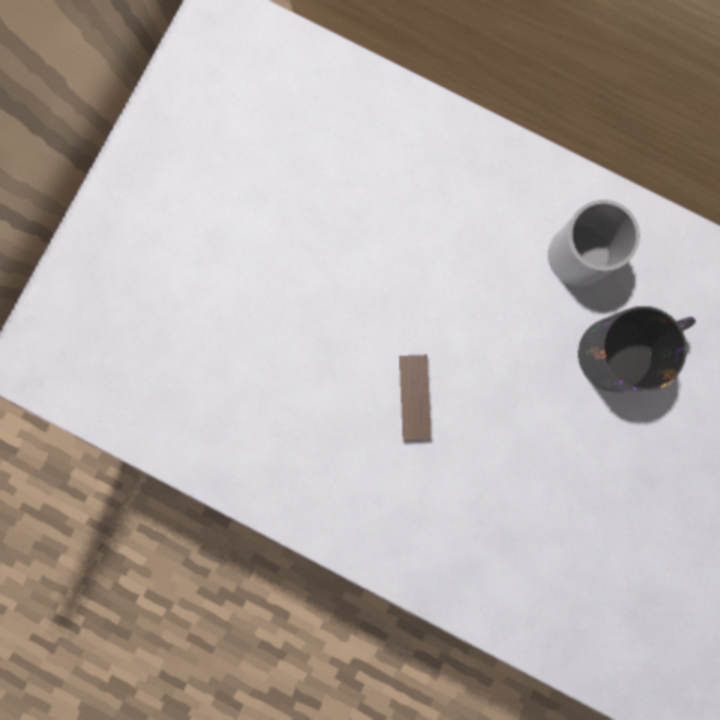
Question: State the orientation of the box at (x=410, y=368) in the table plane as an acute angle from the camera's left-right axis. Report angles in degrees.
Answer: about 88°

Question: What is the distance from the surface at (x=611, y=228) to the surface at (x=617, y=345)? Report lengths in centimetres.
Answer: about 14.0 cm

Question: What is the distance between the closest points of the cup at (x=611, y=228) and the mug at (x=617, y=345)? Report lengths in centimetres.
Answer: about 4.4 cm

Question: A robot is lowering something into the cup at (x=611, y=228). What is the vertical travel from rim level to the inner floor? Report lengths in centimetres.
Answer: about 9.4 cm

